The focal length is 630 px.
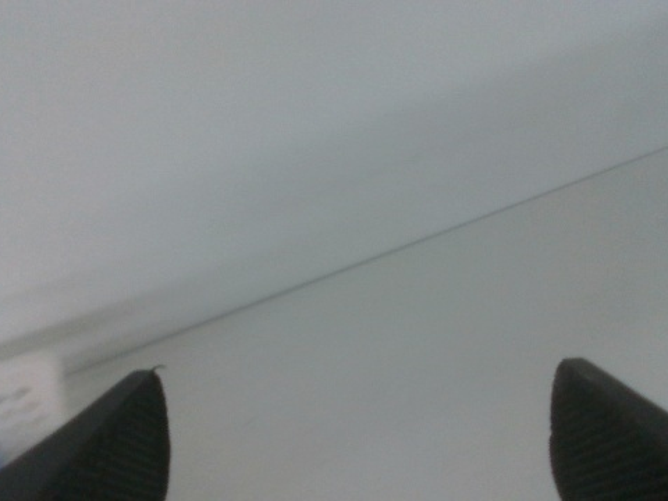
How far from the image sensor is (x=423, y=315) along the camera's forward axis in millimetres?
600

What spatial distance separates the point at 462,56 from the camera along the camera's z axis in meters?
0.51

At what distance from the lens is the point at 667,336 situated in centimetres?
56.0

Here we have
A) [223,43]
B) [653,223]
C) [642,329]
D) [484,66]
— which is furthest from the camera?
[653,223]

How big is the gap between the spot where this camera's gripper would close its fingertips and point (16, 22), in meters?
0.35

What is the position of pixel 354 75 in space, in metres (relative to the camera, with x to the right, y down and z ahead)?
(0.015, -0.133, 0.482)

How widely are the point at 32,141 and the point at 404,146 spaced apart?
292mm

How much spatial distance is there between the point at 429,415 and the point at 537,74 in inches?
12.21

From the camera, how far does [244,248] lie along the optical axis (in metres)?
0.56

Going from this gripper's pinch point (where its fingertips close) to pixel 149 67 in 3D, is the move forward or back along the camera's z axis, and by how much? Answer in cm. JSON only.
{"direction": "forward", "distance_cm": 29.8}

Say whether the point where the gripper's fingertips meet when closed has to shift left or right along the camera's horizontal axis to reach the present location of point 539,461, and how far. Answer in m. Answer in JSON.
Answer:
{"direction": "right", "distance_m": 0.155}

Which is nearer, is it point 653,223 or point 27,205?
point 27,205

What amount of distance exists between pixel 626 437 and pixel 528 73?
508 mm

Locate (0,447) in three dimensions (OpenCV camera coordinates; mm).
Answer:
(-237, 140, 453)

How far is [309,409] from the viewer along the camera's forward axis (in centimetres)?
54.4

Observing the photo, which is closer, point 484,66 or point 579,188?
point 484,66

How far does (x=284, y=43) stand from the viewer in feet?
1.45

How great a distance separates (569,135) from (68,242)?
0.47 m

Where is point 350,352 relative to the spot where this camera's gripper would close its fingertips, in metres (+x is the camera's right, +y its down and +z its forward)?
(0.009, 0.065, 0.461)

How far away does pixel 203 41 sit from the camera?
0.42m

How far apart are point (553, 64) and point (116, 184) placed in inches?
14.91

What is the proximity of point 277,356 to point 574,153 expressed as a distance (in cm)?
36.6

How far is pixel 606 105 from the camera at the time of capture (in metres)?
0.61

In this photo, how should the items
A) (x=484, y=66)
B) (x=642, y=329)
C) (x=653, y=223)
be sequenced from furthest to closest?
1. (x=653, y=223)
2. (x=642, y=329)
3. (x=484, y=66)

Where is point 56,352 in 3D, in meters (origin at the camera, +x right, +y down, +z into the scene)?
(-0.244, 0.090, 0.560)

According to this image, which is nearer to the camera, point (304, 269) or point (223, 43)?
point (223, 43)

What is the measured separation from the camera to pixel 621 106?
62.5cm
